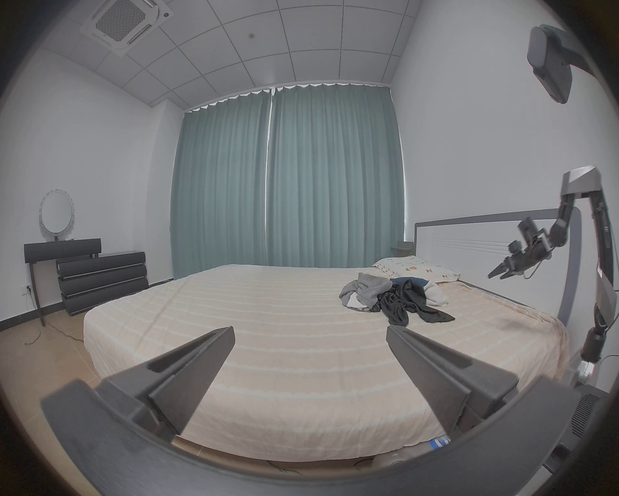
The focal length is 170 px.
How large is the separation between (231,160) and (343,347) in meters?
2.414

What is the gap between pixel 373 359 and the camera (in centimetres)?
37.4

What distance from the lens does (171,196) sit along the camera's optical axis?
2093mm

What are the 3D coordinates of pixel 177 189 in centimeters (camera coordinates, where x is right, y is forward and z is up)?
(-200.3, 208.0, 89.0)

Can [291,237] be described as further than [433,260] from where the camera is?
Yes

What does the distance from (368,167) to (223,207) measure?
1915 millimetres

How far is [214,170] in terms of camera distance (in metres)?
2.008

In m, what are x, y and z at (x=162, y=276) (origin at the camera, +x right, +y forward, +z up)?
(-2.189, 1.984, -0.424)

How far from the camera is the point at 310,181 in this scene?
190.7cm

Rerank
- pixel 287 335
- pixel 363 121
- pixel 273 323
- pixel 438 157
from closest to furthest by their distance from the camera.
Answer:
pixel 287 335 < pixel 273 323 < pixel 438 157 < pixel 363 121

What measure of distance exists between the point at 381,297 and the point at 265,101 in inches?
107.55

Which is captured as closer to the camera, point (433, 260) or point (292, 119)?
point (433, 260)

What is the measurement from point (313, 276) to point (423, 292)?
31.46 inches

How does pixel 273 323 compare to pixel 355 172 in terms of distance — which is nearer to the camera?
pixel 273 323

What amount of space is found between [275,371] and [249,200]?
6.515ft

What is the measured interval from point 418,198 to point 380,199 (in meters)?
0.459

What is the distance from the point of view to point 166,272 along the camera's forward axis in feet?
6.776

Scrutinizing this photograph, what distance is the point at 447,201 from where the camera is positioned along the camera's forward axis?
41.17 inches

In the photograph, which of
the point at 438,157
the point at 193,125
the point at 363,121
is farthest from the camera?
the point at 193,125

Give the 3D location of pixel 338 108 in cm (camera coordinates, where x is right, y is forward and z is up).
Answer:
(40.1, 179.2, 182.5)

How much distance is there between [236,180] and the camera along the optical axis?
1989 millimetres

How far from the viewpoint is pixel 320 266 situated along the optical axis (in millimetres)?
1975

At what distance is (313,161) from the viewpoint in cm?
188.3
